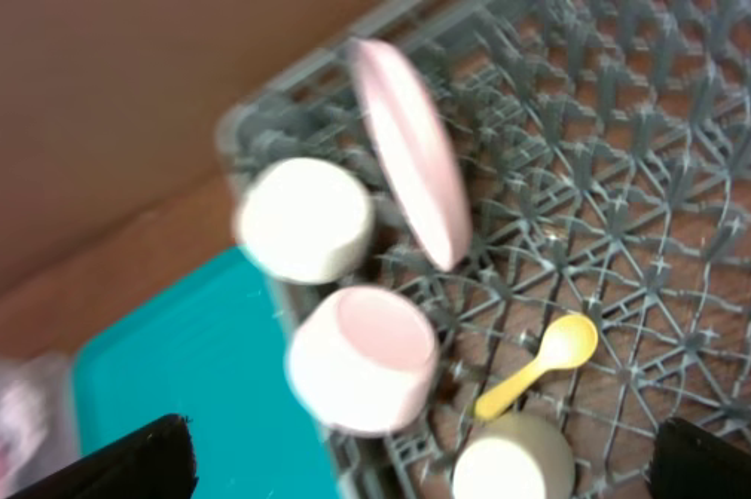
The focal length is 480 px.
The small white cup @ x=507, y=474 relative to the end effector axis, up/down, as seen from the wrist camera (cm)? Tell me briefly.
Estimate: 16.4 centimetres down.
need to line the fingers up with the pale yellow spoon @ x=536, y=364, which way, left or right? Tell me briefly.
Going by the photo, right.
Determine whether the small white cup @ x=507, y=474 is positioned to the right of the gripper in the frame. (Y/N)
Y.
